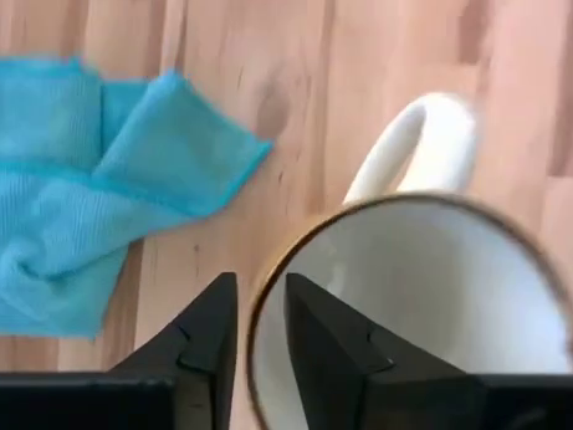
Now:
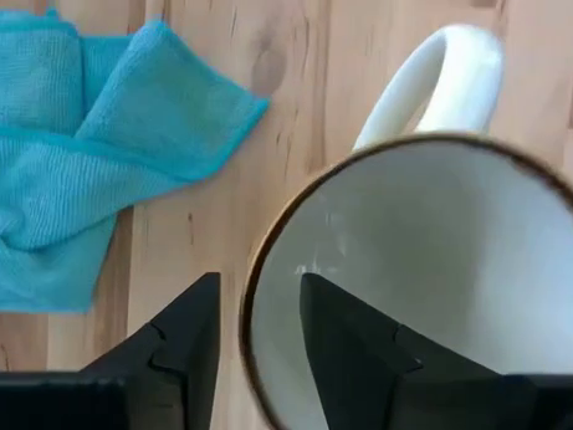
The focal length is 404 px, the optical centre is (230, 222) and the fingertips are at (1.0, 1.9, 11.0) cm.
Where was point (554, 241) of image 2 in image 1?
[519, 288]
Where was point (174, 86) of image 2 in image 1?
[186, 130]
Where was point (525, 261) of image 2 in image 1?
[498, 306]
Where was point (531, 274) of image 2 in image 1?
[504, 317]
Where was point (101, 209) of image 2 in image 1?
[114, 240]
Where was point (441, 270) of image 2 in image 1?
[426, 310]
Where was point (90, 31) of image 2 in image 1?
[110, 76]
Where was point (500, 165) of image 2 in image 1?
[470, 220]
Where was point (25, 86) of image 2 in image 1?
[49, 126]
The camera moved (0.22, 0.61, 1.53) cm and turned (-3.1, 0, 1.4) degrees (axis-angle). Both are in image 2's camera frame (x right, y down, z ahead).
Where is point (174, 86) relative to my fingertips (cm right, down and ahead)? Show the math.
In image 1: (186, 130)
Lens distortion: small
With the camera's turn undone = (186, 130) rotated by (3.1, 0, -1.4) degrees = (183, 108)
Parallax in y = 108 - 86 = 22 px
Pixels from centre = 108 - 222 = -114 px
Depth = (focal length * move down - pixels from centre * move ahead) / parallax = (404 * 0.61 - (-114) * 1.53) / 22 = (246.44 - (-174.42)) / 22 = 420.86 / 22 = 19.1 cm
Right of the camera = (x - centre x) * depth / focal length = (174 - 230) * 19.1 / 404 = -2.6 cm
Down from the camera = (y - centre y) * depth / focal length = (86 - 222) * 19.1 / 404 = -6.4 cm
Offset = (right, down, depth) - fingertips = (-2.6, -6.4, 19.1) - (1.0, 1.9, 11.0) = (-3.6, -8.3, 8.1) cm
Would closing now pinch that exact spot? no
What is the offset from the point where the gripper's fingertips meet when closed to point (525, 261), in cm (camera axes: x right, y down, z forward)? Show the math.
In image 1: (498, 306)
Lens distortion: small
With the camera's turn undone = (498, 306) rotated by (3.1, 0, -1.4) degrees = (497, 277)
Parallax in x = 497 - 525 = -28 px
Pixels from centre = 497 - 230 = 267 px
Depth = (focal length * move right - pixels from centre * move ahead) / parallax = (404 * 0.22 - 267 * 1.53) / (-28) = (88.88 - 408.51) / (-28) = -319.63 / (-28) = 11.4 cm
Right of the camera = (x - centre x) * depth / focal length = (525 - 230) * 11.4 / 404 = 8.3 cm
Down from the camera = (y - centre y) * depth / focal length = (261 - 222) * 11.4 / 404 = 1.1 cm
Offset = (right, down, depth) - fingertips = (8.3, 1.1, 11.4) - (1.0, 1.9, 11.0) = (7.3, -0.8, 0.4) cm
Would closing now pinch that exact spot? no
